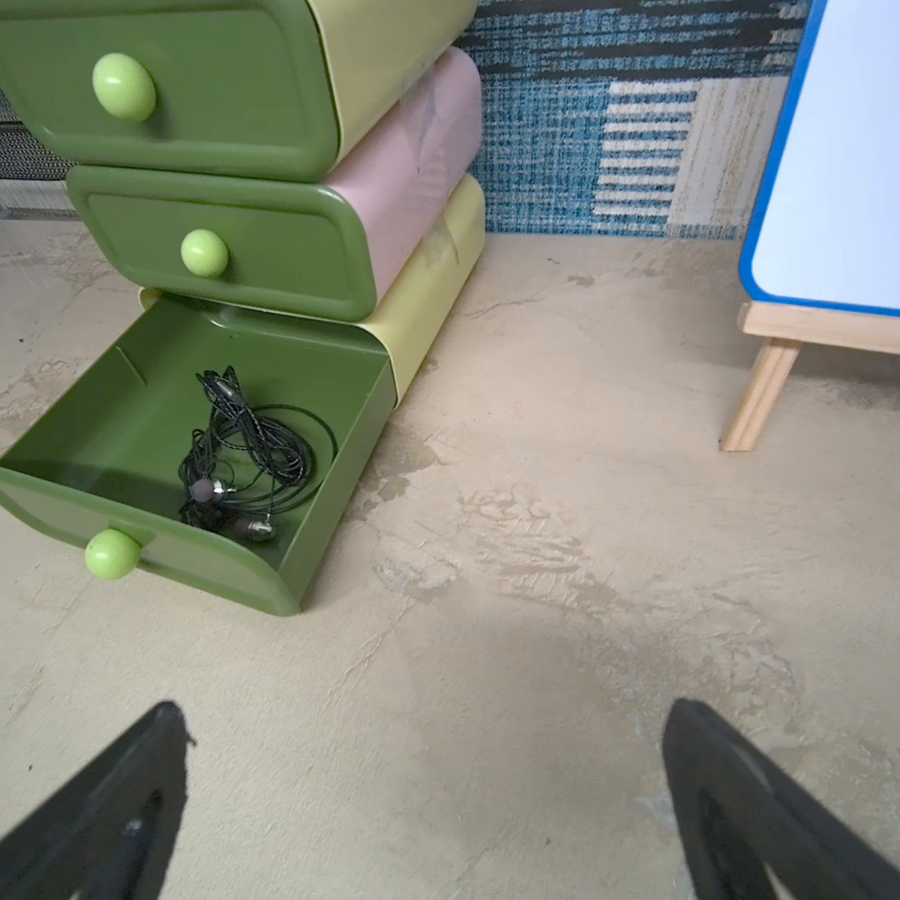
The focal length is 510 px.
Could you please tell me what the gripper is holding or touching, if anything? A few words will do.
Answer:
Nothing at all
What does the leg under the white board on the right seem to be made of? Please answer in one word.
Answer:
Wood
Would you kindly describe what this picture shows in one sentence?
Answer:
A stack of green-fronted drawers stands on a beige surface with its bottom drawer open and dark wired earphones inside, while a blue-edged white board on a wooden stand is partly visible to the right.
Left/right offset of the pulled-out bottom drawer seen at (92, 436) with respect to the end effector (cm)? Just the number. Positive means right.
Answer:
-23.2
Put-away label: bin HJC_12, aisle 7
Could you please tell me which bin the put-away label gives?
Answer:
The label gives bin HJC_12.
